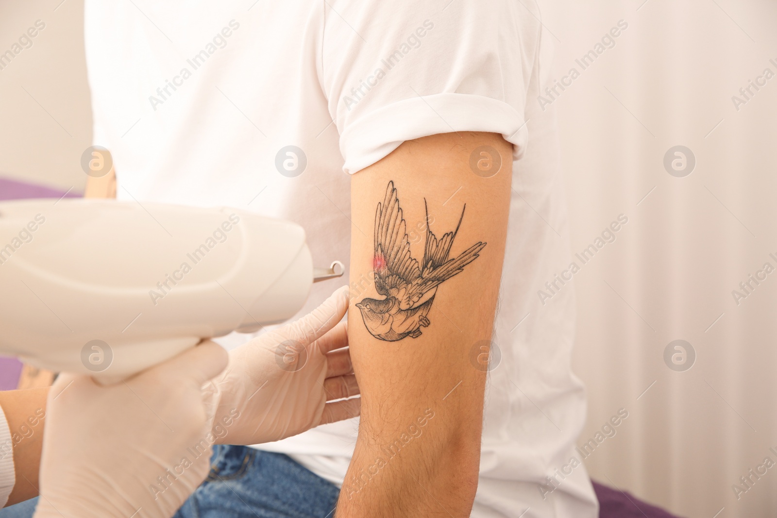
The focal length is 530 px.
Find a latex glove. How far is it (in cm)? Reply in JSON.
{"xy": [287, 379], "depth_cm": 34.7}
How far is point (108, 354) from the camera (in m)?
0.213
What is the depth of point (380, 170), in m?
0.263
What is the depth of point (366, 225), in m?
0.269
